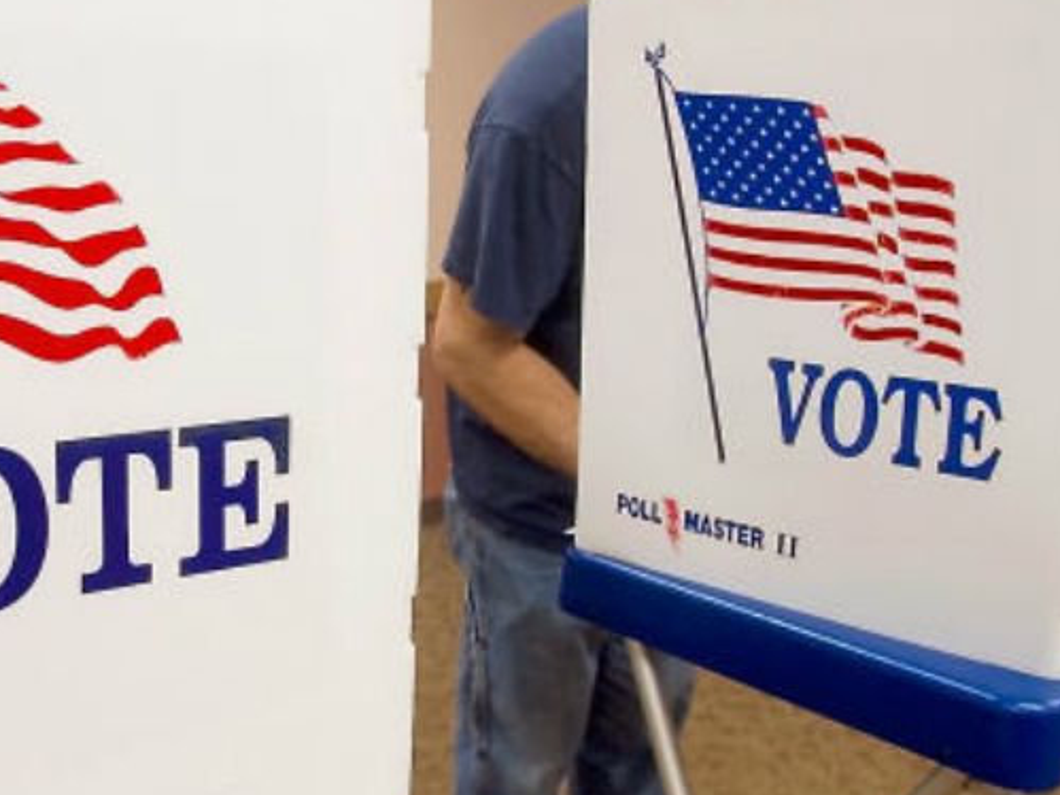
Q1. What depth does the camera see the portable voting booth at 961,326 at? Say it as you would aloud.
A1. one hundred six centimetres

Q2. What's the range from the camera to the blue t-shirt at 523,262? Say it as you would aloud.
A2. one hundred seventy-five centimetres

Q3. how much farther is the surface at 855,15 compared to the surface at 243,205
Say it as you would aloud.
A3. twenty-nine centimetres

